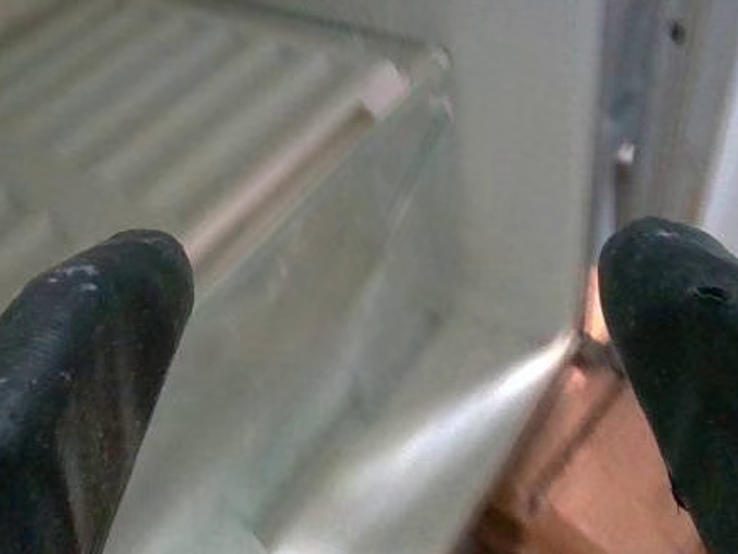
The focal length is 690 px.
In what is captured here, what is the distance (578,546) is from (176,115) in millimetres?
380

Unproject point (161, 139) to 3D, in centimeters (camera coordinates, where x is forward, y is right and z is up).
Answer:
(30.5, -9.3, 6.2)

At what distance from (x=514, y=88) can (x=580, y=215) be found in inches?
3.48

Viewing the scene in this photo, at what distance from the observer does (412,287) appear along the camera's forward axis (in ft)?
1.508

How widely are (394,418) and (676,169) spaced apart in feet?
0.760

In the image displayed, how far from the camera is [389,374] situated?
1.550ft

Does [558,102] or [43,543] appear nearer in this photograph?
[43,543]

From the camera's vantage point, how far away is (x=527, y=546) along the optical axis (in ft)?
1.829

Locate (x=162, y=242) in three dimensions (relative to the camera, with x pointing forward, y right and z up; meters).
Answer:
(0.095, -0.028, 0.005)

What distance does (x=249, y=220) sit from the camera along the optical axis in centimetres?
29.1

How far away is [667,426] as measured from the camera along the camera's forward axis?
0.085 m

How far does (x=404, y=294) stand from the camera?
1.487ft

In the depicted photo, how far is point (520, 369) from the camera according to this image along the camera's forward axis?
0.472 m

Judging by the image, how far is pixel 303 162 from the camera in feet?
0.990

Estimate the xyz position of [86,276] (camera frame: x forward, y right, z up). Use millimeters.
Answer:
(75, -31, 0)

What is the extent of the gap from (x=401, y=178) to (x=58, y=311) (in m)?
0.323

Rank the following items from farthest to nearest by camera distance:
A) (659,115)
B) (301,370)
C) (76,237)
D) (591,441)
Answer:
(591,441) → (301,370) → (659,115) → (76,237)

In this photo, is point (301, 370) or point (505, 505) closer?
point (301, 370)

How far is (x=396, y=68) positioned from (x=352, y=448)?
0.804 ft

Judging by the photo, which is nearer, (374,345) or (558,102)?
(558,102)

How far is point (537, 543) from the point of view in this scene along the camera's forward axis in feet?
1.751

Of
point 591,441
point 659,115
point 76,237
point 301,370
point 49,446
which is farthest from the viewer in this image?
point 591,441
